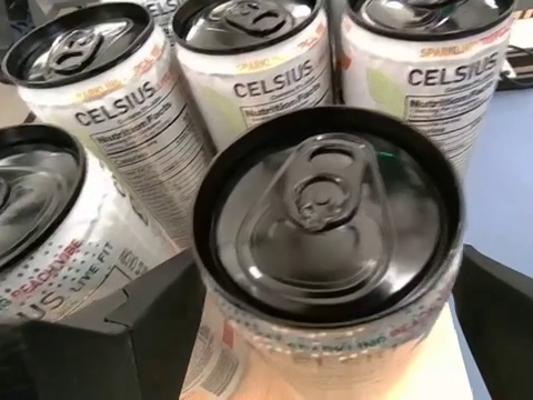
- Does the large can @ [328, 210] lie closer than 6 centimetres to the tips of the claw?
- yes
